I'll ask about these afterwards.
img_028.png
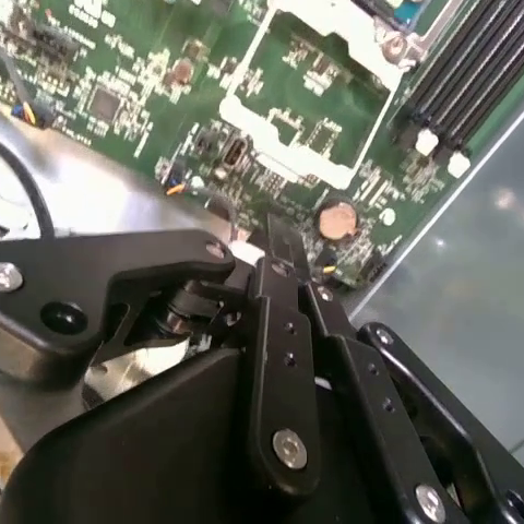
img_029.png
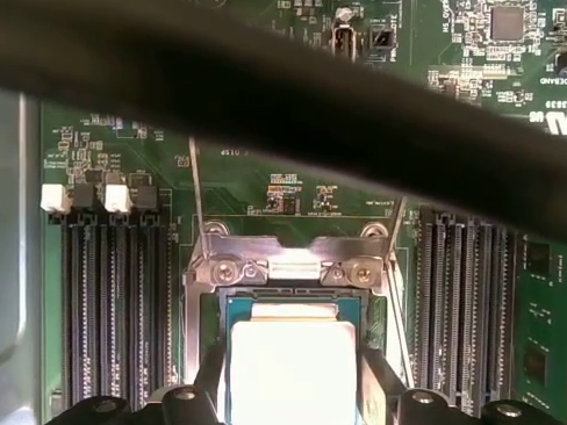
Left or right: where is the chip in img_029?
Right.
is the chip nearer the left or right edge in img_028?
Left.
